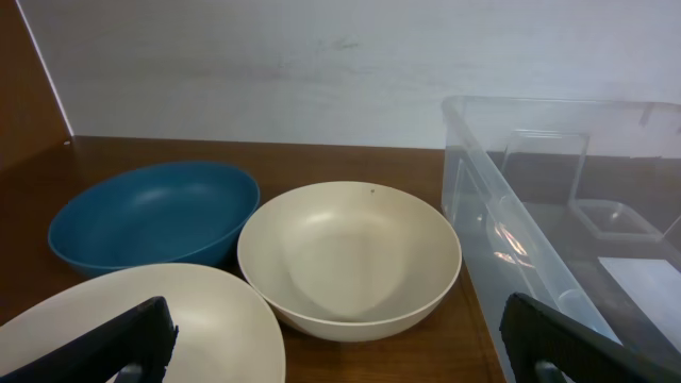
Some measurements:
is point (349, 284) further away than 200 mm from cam yep
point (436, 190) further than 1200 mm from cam nope
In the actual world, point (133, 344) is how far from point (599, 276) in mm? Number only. 402
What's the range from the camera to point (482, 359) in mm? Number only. 266
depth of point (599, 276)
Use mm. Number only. 338
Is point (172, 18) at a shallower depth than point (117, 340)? nope
